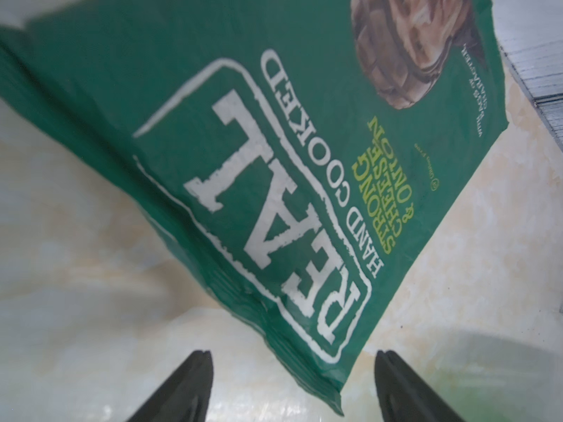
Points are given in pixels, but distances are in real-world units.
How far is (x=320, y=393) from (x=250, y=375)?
0.04 meters

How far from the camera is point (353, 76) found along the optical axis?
0.12m

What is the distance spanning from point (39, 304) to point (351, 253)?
133mm

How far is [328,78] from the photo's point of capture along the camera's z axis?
115 millimetres

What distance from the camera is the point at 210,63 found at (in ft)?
0.29

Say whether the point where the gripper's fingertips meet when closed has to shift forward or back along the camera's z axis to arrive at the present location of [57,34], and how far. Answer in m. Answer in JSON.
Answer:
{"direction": "back", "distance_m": 0.017}

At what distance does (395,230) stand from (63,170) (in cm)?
16.5

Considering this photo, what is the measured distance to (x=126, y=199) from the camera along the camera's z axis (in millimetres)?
90

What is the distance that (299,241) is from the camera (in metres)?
0.11

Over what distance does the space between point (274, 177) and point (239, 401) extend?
106 mm

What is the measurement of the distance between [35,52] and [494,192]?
0.30 m

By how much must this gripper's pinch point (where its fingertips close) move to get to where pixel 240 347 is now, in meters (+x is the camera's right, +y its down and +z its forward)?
(-0.022, 0.008, 0.021)

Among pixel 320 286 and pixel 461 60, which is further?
pixel 461 60

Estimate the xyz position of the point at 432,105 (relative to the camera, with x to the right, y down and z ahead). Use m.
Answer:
(0.097, -0.063, 0.153)

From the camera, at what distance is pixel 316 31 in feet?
0.36

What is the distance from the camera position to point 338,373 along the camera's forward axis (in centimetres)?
13.1

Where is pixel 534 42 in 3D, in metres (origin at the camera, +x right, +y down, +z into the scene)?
(0.207, -0.129, 0.195)

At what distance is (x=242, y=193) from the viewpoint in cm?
10.0

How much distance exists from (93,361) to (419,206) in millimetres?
188

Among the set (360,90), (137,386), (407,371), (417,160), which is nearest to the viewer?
(407,371)

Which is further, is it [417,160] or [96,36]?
[417,160]

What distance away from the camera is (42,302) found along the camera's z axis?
82 millimetres

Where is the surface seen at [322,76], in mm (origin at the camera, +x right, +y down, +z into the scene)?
(19, -59, 113)

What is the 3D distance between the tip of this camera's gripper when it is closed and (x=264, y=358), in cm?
3.5

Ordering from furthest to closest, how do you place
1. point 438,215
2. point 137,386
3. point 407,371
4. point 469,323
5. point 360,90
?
1. point 469,323
2. point 438,215
3. point 360,90
4. point 137,386
5. point 407,371

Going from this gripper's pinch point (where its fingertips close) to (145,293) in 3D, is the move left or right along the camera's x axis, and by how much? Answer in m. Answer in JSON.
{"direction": "left", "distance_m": 0.057}

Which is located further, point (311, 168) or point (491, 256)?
point (491, 256)
